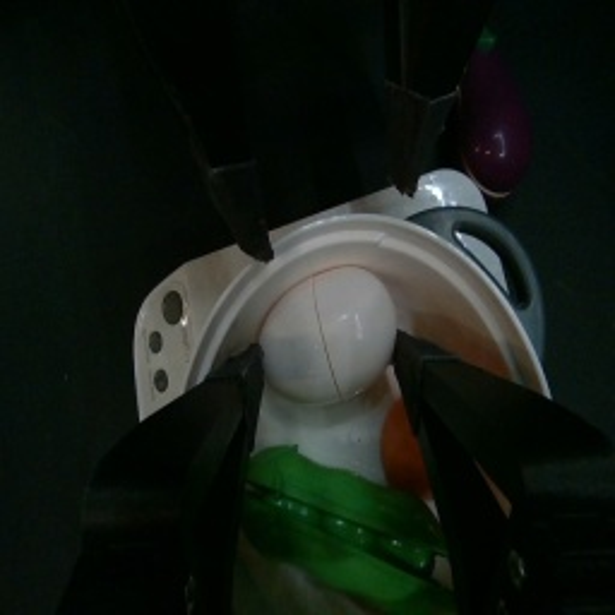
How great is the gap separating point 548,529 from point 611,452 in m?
0.017

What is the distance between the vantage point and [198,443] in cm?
8.1

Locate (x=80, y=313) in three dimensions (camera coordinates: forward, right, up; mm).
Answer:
(210, -127, -2)

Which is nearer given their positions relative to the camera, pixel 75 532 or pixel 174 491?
pixel 174 491

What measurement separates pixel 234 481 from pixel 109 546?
45mm

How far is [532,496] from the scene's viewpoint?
70 millimetres

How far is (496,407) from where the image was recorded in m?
0.086

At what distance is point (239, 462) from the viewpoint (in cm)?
11.5

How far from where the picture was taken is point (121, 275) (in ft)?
0.690

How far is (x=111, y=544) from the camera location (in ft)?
0.231

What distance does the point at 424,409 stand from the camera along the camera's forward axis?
0.122 meters

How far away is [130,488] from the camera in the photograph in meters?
0.071

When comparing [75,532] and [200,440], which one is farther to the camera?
[75,532]

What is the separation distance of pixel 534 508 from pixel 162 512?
70 millimetres

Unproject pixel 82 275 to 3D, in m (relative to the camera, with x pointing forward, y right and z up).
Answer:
(0.213, -0.127, 0.014)

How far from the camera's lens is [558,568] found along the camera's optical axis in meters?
0.065

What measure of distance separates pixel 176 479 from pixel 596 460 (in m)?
0.080

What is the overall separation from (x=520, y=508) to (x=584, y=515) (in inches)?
0.46

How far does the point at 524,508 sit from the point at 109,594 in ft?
0.252

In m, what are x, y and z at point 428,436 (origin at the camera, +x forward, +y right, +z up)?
(0.118, 0.038, -0.030)
